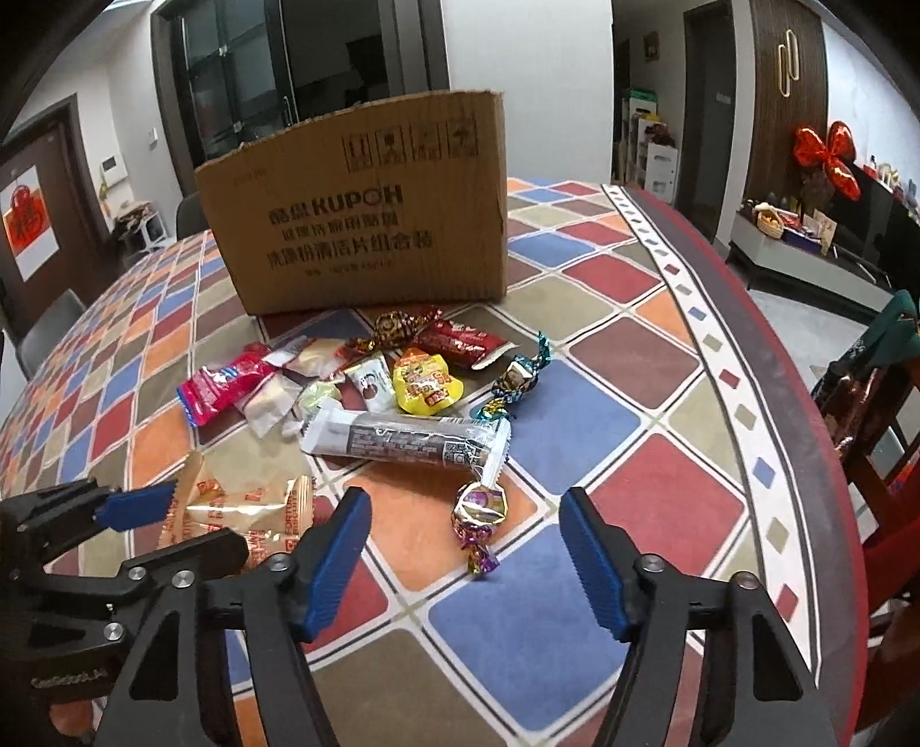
the cardboard box distance from lens (inches): 8
the yellow packet near [426, 387] camera distance (inches): 7
